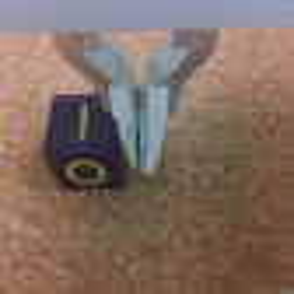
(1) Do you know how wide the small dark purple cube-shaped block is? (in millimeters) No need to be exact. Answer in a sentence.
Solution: Edge to edge, the small dark purple cube-shaped block spans 31 mm.
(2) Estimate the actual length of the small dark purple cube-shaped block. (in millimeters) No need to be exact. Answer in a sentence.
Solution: At full length, the small dark purple cube-shaped block measures close to 45 mm.
